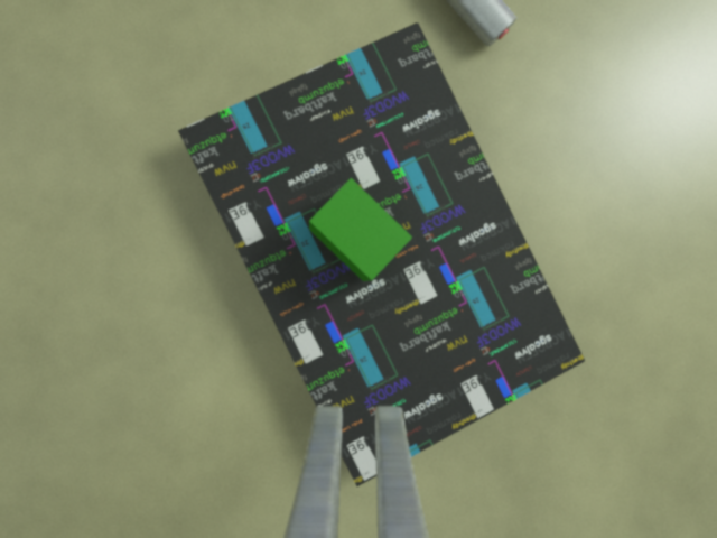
**Estimate the true distance between the book at [436, 297] and point [273, 479].
[A] 21.5 cm [B] 11.5 cm**
B

**distance from point [74, 163] to the block at [359, 231]?
[A] 14.1 cm [B] 7.4 cm [C] 27.1 cm**
A

**Please identify which of the book at [436, 297] and the block at [359, 231] is nearest the camera.
[A] the book [B] the block**
B

**If I'm looking through this camera, how far away is point [250, 484]?
[A] 5.0 cm [B] 24.4 cm [C] 11.1 cm**
B

**Would you say point [26, 177] sits under 50 cm away from the camera?
[A] No [B] Yes**
B

**how far between point [671, 191] and point [44, 367]
[A] 68.9 cm [B] 14.8 cm [C] 31.9 cm**
C

